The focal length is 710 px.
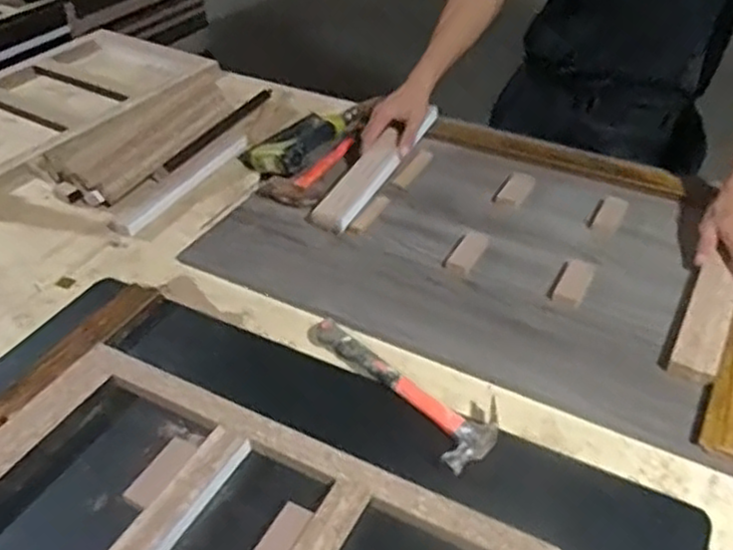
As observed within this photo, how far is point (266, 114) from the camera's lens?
1445 millimetres

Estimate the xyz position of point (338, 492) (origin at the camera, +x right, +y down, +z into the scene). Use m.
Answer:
(-0.028, 0.214, 0.699)

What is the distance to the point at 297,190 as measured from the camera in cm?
114.2

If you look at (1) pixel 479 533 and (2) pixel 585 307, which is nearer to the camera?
(1) pixel 479 533

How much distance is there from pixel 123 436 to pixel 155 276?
0.293 meters

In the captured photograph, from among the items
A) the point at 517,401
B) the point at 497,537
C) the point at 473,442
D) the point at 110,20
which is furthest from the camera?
the point at 110,20

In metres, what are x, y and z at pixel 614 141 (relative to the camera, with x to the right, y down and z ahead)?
(0.424, -0.227, 1.213)

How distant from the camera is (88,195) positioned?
3.815 ft

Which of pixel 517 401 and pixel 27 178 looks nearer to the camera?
pixel 517 401

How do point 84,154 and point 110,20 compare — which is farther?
point 110,20

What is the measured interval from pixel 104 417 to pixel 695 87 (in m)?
1.021

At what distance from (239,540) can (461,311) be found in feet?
1.359

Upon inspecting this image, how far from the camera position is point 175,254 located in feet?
3.450

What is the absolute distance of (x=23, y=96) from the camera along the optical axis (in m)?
1.471

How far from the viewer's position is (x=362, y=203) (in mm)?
1092

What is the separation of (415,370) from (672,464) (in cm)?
30.2

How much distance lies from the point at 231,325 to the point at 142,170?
0.412 m

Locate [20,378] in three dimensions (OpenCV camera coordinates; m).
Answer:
(-0.409, 0.122, 0.840)

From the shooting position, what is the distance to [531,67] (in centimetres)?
129.7

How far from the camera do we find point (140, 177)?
46.94 inches

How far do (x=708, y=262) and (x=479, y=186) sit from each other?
0.355 metres

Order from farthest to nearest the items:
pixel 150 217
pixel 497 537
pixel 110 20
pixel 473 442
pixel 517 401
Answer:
pixel 110 20
pixel 150 217
pixel 517 401
pixel 473 442
pixel 497 537

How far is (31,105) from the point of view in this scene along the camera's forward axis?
1.458m
